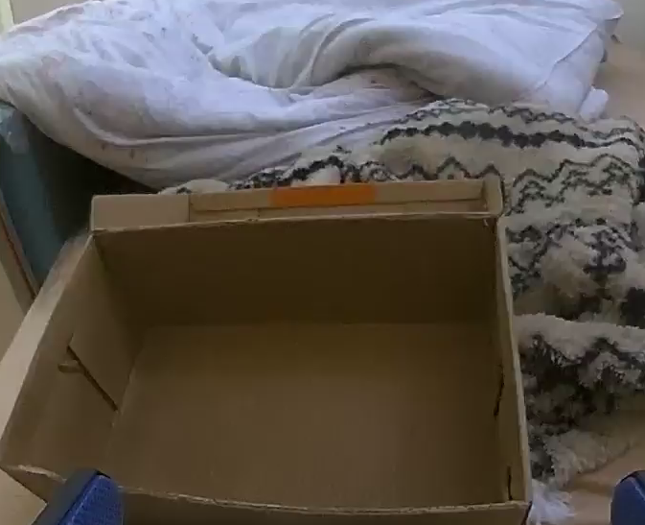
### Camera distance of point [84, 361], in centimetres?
It's roughly 38.1 cm from the lens.

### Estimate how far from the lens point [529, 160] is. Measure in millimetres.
That's 572 mm.

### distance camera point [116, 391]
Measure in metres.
Maybe 0.419 m.

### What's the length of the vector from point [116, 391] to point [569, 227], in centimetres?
Just about 38.5 cm.

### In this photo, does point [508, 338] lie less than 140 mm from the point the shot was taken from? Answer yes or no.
no

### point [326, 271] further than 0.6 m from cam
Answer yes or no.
no

